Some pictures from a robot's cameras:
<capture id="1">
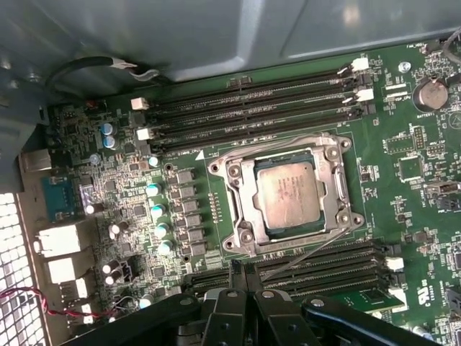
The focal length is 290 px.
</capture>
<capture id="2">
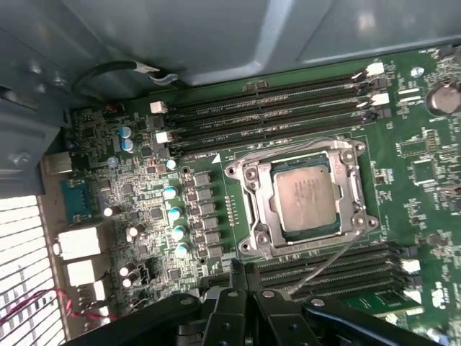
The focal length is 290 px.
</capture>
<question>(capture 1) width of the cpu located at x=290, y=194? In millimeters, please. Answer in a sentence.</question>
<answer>Side to side, the width of the cpu located at x=290, y=194 is about 42 millimetres.</answer>
